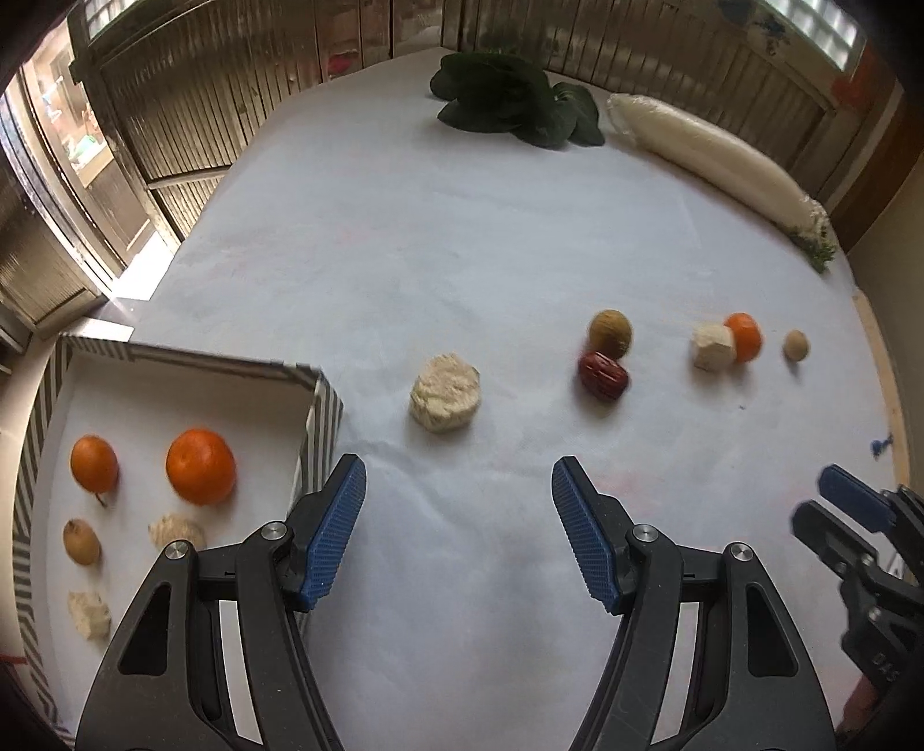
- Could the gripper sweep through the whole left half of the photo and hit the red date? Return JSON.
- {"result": "no"}
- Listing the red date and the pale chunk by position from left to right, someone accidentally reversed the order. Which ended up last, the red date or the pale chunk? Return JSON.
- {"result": "the pale chunk"}
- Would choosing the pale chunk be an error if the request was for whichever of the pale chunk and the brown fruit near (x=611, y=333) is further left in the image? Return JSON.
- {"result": "no"}
